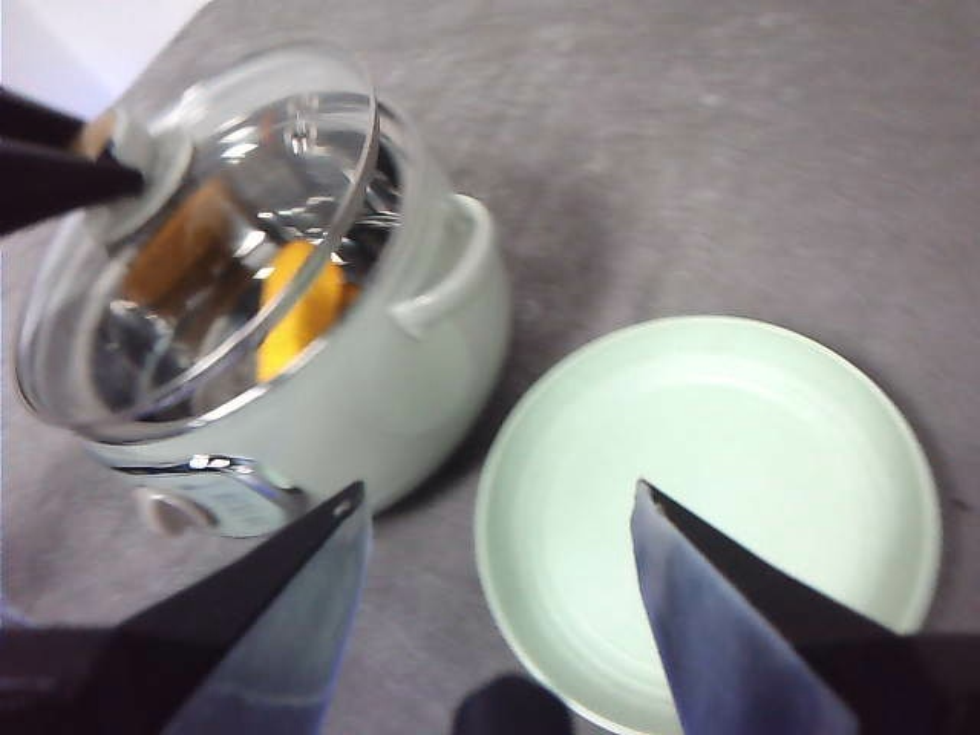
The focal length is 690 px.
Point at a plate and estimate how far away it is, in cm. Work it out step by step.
Pixel: (721, 490)
Edges: (488, 602), (904, 419)
Apparent size = sqrt((904 - 488)**2 + (602 - 419)**2) = 454 px
True size ~ 19.8 cm
Depth = focal length * true size / apparent size = 690 * 19.8 / 454 = 30.1 cm
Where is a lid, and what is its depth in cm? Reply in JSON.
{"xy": [199, 230], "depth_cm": 42.0}
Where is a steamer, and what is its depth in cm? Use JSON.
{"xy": [429, 382], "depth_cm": 34.2}
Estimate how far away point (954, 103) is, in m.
0.40
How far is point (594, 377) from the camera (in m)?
0.37
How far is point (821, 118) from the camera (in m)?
0.43
